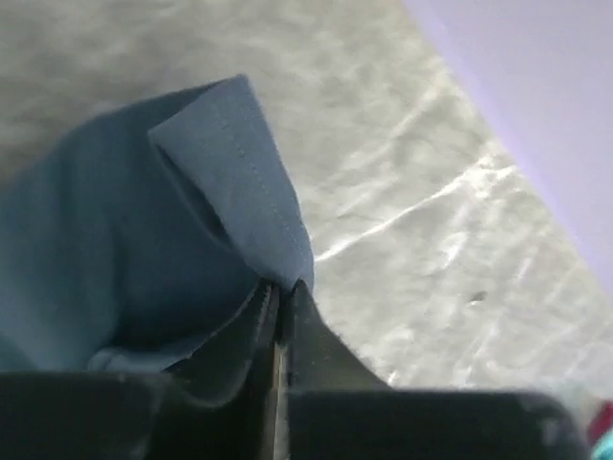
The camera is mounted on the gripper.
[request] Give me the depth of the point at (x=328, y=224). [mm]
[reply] 272 millimeters
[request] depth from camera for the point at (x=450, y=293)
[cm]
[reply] 36.2 centimeters
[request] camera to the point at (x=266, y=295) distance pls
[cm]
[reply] 12.5 centimeters
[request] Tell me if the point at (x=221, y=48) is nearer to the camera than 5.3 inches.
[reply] no
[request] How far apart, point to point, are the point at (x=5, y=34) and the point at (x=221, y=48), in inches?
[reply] 3.0 inches
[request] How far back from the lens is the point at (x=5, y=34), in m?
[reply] 0.162 meters
